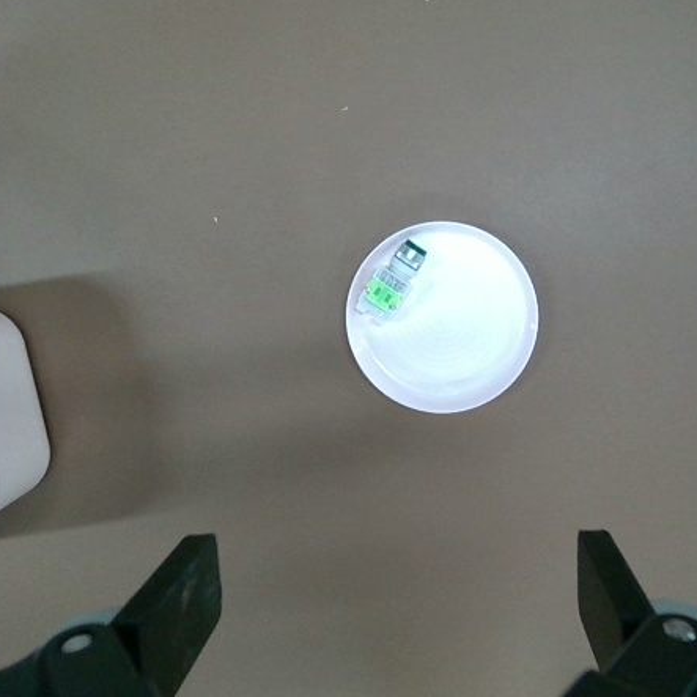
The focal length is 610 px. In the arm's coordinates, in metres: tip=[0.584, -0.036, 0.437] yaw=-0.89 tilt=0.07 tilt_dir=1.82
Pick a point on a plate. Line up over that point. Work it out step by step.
Plate: at (455, 346)
Spot straight below the gripper: (452, 343)
Offset right in the image ≈ 0.003 m
Offset up in the image ≈ -0.004 m
Image right, in the arm's axes = (cos(yaw), sin(yaw)) = (cos(-0.89), sin(-0.89)) = (0.629, -0.777)
Image up, in the arm's axes = (-sin(yaw), cos(yaw)) = (0.777, 0.629)
Move = offset right × image right + offset up × image up = 0.003 × (0.629, -0.777) + (-0.004) × (0.777, 0.629) = (-0.001, -0.005) m
Goal = tip + move = (0.584, -0.036) + (-0.001, -0.005) = (0.583, -0.041) m
Length of the move = √((-0.001)² + (-0.005)²) = 0.005 m
Lined up to begin with (within 0.02 m)? 0.005 < 0.02, so yes
